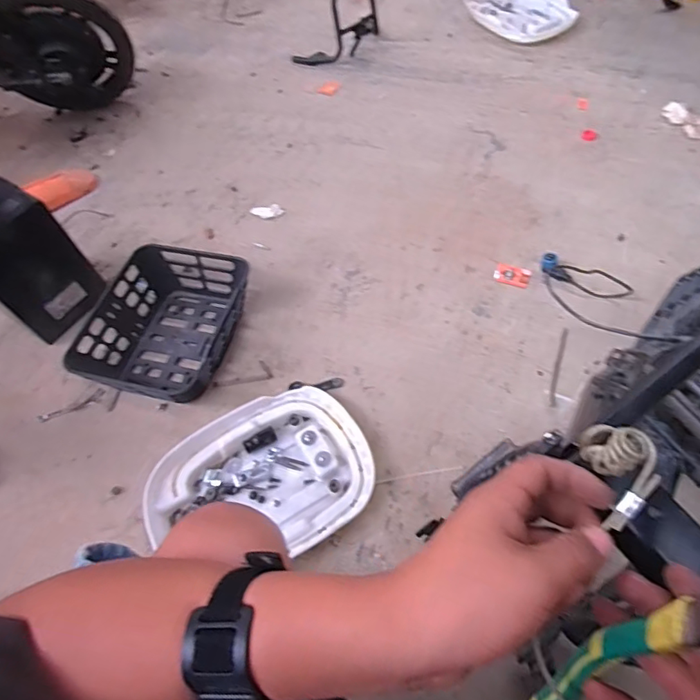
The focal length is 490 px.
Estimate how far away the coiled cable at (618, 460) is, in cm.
26.7
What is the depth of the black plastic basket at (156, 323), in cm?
99.4
